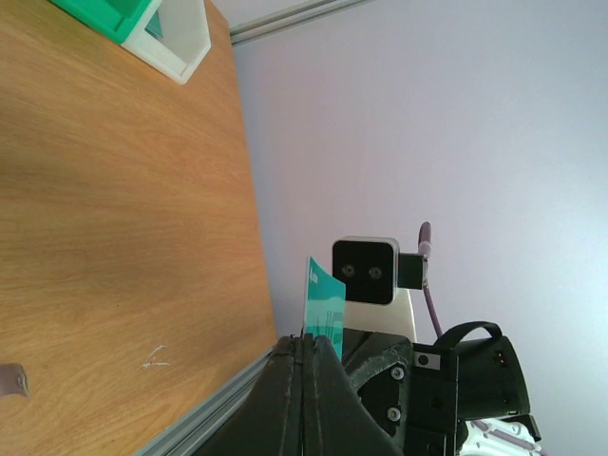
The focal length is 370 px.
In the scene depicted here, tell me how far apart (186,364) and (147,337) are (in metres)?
0.081

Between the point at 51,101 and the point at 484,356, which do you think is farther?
the point at 51,101

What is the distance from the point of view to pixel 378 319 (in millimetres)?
237

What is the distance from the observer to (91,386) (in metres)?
0.324

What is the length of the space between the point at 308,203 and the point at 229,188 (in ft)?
0.621

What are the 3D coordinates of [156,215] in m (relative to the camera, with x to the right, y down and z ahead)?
(-0.177, -0.012, 0.454)

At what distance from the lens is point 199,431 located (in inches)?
17.98

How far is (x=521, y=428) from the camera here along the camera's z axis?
43.2cm

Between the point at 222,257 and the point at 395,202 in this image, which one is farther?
the point at 395,202

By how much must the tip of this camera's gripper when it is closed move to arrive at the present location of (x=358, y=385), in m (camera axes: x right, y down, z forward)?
(0.026, 0.040, 0.076)

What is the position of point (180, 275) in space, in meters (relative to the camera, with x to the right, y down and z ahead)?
(-0.156, 0.066, 0.479)

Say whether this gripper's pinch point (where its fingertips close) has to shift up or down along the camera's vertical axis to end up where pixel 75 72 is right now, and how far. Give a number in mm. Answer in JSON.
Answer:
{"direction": "up", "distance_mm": 187}

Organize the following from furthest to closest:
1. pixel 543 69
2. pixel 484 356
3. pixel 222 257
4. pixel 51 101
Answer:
pixel 543 69 > pixel 222 257 > pixel 51 101 > pixel 484 356

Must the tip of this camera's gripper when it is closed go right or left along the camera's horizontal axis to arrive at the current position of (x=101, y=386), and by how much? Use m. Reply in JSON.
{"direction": "left", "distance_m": 0.181}

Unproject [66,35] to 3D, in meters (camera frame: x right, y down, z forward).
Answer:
(-0.235, -0.190, 0.369)

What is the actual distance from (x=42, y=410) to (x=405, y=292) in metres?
0.284

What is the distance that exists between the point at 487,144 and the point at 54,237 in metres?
0.711

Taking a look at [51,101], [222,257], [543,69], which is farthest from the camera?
[543,69]

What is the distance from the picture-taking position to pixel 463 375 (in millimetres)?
270

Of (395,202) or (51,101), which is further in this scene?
(395,202)

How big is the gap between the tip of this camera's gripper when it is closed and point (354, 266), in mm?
156

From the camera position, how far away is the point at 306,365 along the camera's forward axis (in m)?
0.078

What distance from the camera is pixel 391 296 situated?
236mm

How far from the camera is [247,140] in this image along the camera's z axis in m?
0.836

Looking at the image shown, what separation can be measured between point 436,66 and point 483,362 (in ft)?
2.112

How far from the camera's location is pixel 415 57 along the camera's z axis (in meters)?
0.752

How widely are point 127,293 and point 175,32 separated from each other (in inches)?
14.33
